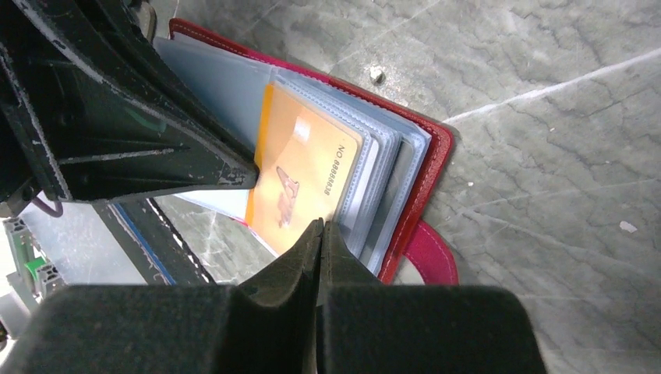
Looking down the gripper's axis, the fingertips are behind the tan-orange credit card by 23 millimetres.
To reach the red card holder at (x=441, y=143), the hand has to go right.
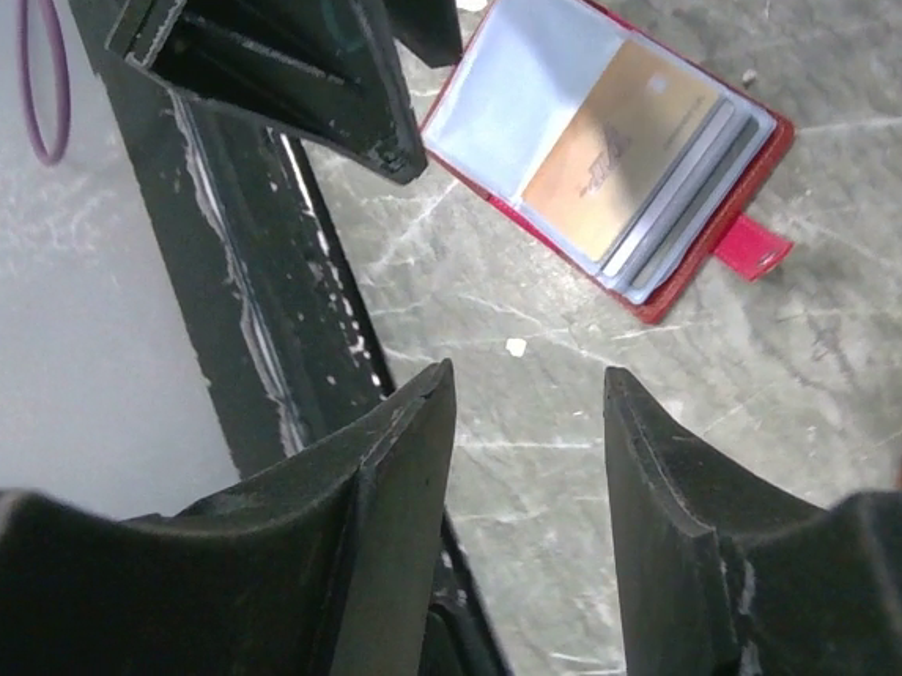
Looking down the gripper's axis, the fingertips are behind the tan-orange credit card by 166 millimetres.
To reach the tan-orange credit card, the hand has to go right.
